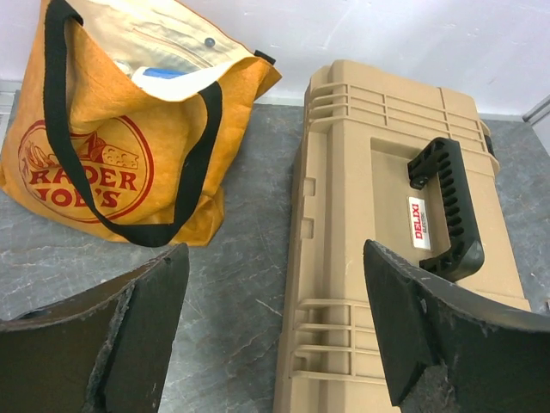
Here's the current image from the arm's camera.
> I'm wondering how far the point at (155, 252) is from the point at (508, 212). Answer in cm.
About 67 cm.
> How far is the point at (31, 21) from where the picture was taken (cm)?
About 48 cm.
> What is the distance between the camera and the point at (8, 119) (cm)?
About 50 cm.
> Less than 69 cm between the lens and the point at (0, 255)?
Yes.
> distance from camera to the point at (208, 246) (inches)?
About 19 in.
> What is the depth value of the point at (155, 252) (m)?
About 0.47 m.
